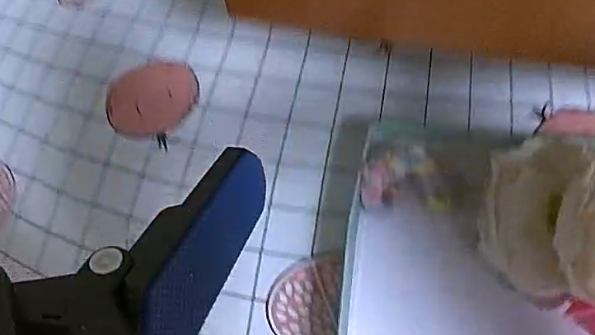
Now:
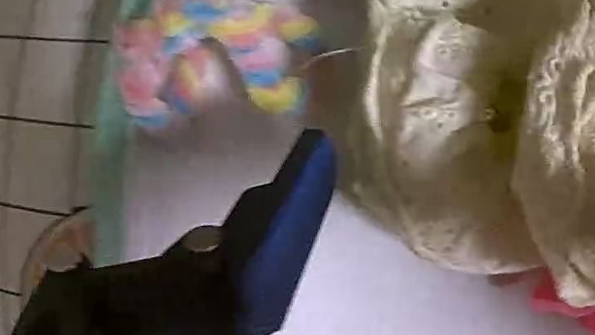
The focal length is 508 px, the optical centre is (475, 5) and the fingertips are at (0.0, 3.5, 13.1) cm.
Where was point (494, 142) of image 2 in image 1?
[547, 226]
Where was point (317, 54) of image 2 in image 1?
[460, 183]
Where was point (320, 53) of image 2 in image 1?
[462, 182]
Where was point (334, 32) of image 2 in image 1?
[469, 172]
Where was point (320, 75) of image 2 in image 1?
[461, 193]
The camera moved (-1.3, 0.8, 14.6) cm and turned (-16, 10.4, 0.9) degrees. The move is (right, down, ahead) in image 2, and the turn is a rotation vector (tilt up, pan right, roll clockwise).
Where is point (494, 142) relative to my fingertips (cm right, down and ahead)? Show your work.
In image 1: (547, 226)
Lens distortion: too large to triangulate
Estimated depth ~ 12.2 cm
Right of the camera = (x - centre x) * depth / focal length = (494 - 475) * 12.2 / 508 = 0.5 cm
Down from the camera = (y - centre y) * depth / focal length = (142 - 5) * 12.2 / 508 = 3.3 cm
From the fingertips = (right, down, depth) - fingertips = (0.5, 3.3, 12.2) - (0.0, 3.5, 13.1) = (0.5, -0.2, -0.9) cm
Would closing now pinch that exact spot? yes
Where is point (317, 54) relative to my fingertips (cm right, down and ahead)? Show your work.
In image 1: (460, 183)
Lens distortion: too large to triangulate
Estimated depth ~ 14.7 cm
Right of the camera ~ -4.8 cm
Down from the camera ~ 1.5 cm
From the fingertips = (right, down, depth) - fingertips = (-4.8, 1.5, 14.7) - (0.0, 3.5, 13.1) = (-4.8, -2.0, 1.6) cm
Would closing now pinch that exact spot? no
